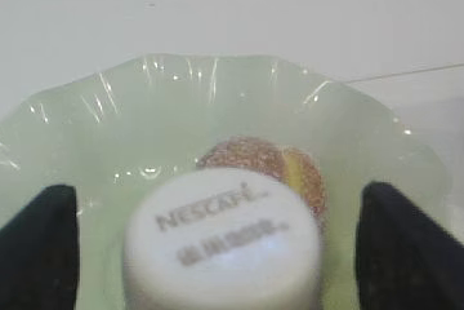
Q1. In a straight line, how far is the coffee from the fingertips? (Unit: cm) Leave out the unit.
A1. 3

